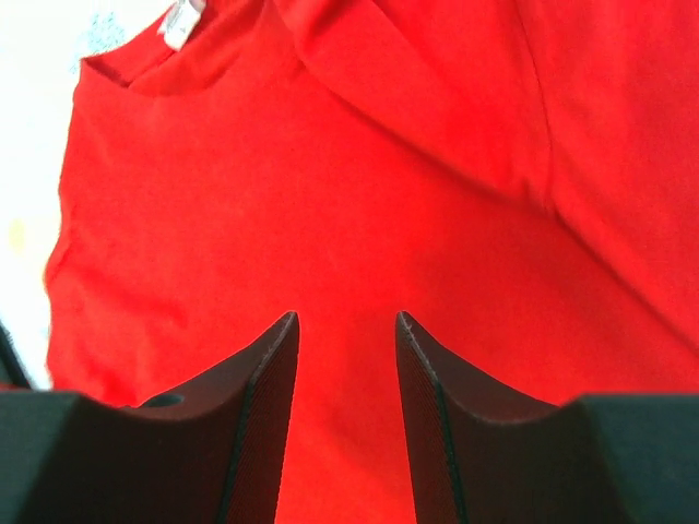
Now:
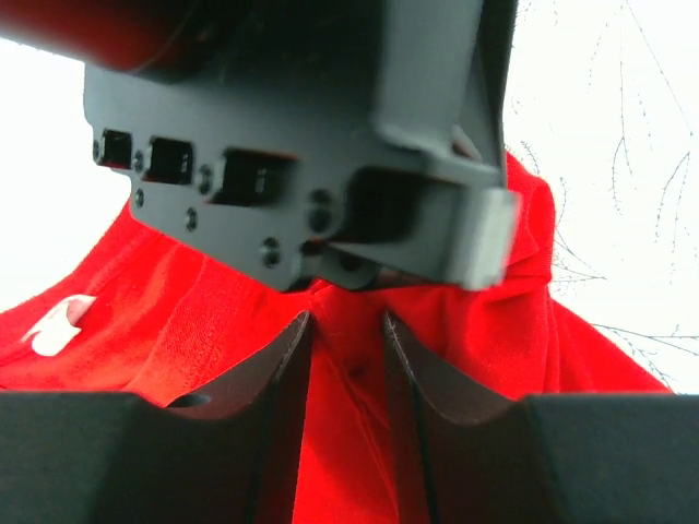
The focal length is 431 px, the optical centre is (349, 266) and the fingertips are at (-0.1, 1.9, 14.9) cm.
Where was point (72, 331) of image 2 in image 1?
[194, 16]
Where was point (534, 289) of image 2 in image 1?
out of view
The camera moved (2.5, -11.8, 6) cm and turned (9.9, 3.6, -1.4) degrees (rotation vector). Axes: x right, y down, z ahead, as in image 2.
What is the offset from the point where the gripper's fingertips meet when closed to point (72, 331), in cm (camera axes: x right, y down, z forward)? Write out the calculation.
Match in image 1: (194, 16)
Lens distortion: small
Corrected for the turn = (194, 16) rotated by (-9.9, -3.6, 1.4) degrees = (182, 99)
Shift in y = 99 - 331 = -232 px
Pixels from centre = 99 - 266 = -167 px
Depth = (focal length · move down - pixels from centre · move ahead) / shift = (431 · (-11.8) - (-167) · 6) / (-232) = (-5085.8 - (-1002)) / (-232) = -4083.8 / (-232) = 17.6 cm
Right of the camera ≈ -11.5 cm
Down from the camera ≈ 2.7 cm
Offset = (right, down, depth) - fingertips = (-11.5, 2.7, 17.6) - (-0.1, 1.9, 14.9) = (-11.4, 0.8, 2.7) cm
Would closing now pinch that exact spot? no
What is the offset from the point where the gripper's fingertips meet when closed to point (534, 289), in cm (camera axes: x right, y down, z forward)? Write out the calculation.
Match in image 1: out of view, so can't triangulate
Depth ≈ 13.0 cm
Right of the camera = (x - centre x) · depth / focal length = (534 - 349) · 13.0 / 431 = 5.6 cm
Down from the camera = (y - centre y) · depth / focal length = (289 - 266) · 13.0 / 431 = 0.7 cm
Offset = (right, down, depth) - fingertips = (5.6, 0.7, 13.0) - (-0.1, 1.9, 14.9) = (5.7, -1.2, -1.9) cm
Would closing now pinch that exact spot? no
